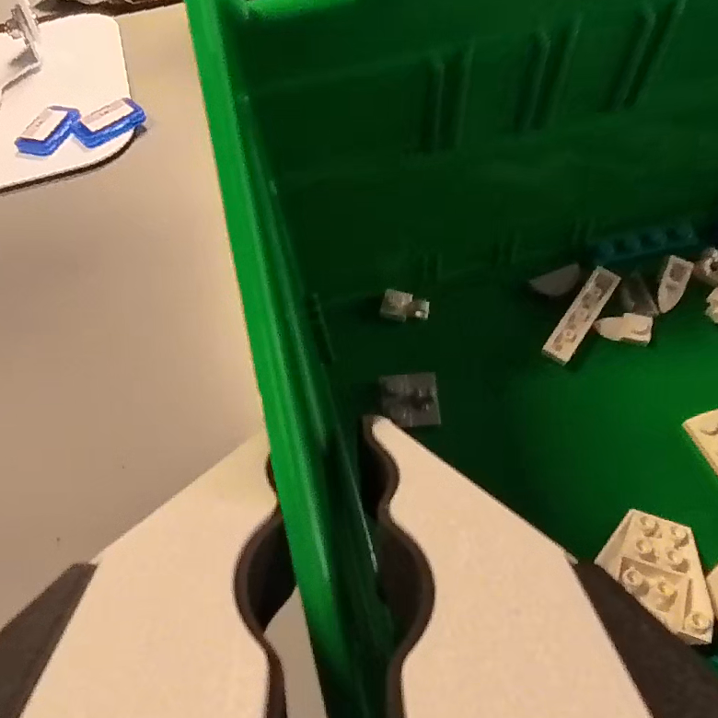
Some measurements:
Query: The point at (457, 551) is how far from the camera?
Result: about 9.5 cm
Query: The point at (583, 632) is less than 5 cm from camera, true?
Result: no
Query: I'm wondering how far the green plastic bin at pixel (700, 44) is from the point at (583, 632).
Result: about 15.5 cm
